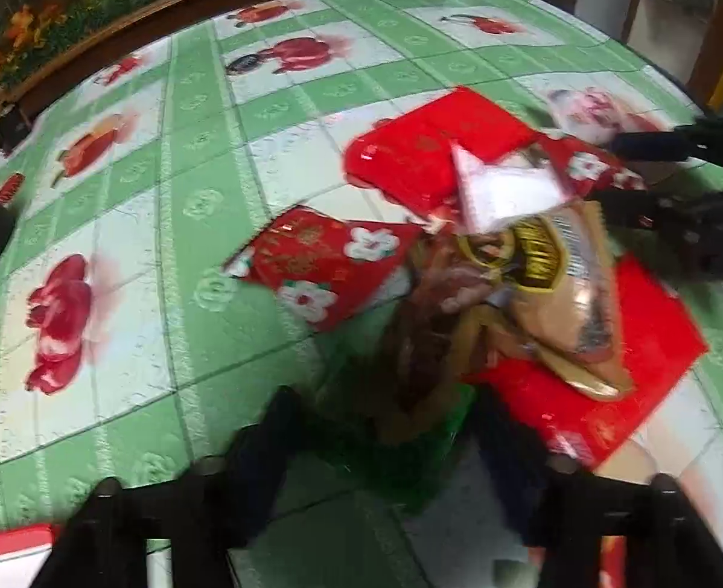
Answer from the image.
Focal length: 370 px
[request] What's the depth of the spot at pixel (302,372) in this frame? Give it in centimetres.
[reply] 13.3 cm
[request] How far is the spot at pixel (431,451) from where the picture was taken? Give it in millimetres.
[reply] 100 mm
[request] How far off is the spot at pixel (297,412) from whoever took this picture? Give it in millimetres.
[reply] 109 mm
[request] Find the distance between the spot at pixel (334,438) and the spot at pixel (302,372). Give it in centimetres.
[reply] 3.2 cm
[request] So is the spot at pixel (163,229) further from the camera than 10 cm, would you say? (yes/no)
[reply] yes
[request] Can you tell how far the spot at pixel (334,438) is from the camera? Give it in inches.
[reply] 4.3 in
